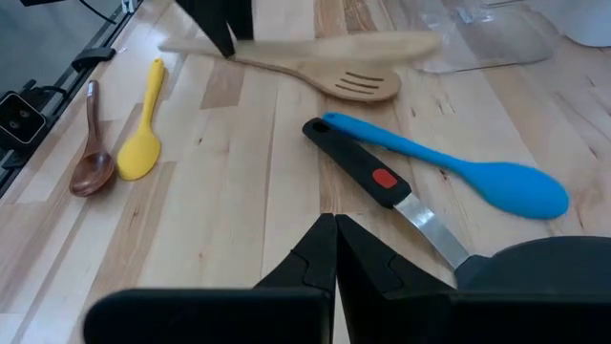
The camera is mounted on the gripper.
1. Which is the far one, the spot at (x=105, y=121) or the spot at (x=556, y=114)?
A) the spot at (x=105, y=121)
B) the spot at (x=556, y=114)
A
2. What is the depth value of the spot at (x=192, y=243)?
A) 8 cm
B) 14 cm
C) 25 cm
C
3. Give me the depth of the spot at (x=315, y=86).
A) 67 cm
B) 35 cm
B
4. Report the point-to-point distance between the spot at (x=556, y=114) and the spot at (x=105, y=121).
A) 94 cm
B) 23 cm
C) 12 cm
D) 47 cm
D
5. Need depth of the spot at (x=453, y=52) from the camera.
A) 35 cm
B) 76 cm
A
6. What's the distance to the spot at (x=59, y=179) from the camera position?
A) 20 cm
B) 31 cm
B
7. Quick sanity check: the spot at (x=563, y=222) more than 40 cm out from the camera?
A) No
B) Yes
A
8. Next, the distance between the spot at (x=315, y=86) and the spot at (x=192, y=243).
A) 21 cm
B) 99 cm
C) 10 cm
D) 45 cm
A
